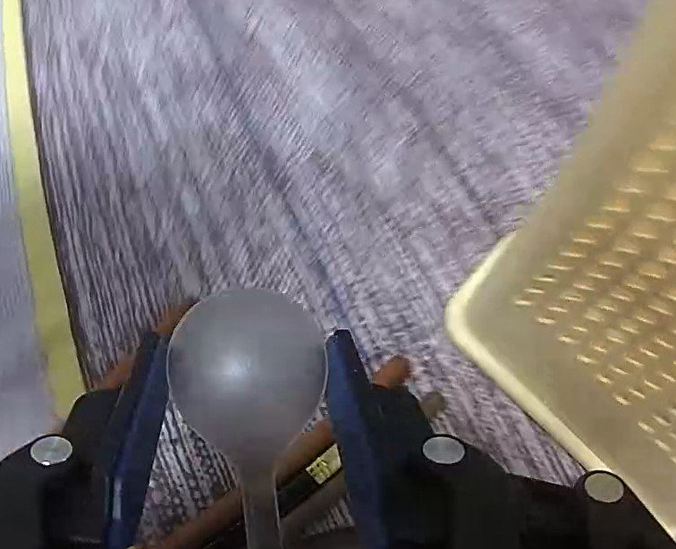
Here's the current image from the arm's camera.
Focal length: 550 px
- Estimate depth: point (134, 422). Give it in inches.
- 3.4 inches.
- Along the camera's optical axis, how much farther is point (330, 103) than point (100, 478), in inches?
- 6.2 inches.
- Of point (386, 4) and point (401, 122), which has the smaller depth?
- Point (401, 122).
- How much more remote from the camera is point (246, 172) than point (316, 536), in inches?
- 2.4 inches.
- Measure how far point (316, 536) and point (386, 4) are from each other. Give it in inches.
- 10.2 inches.
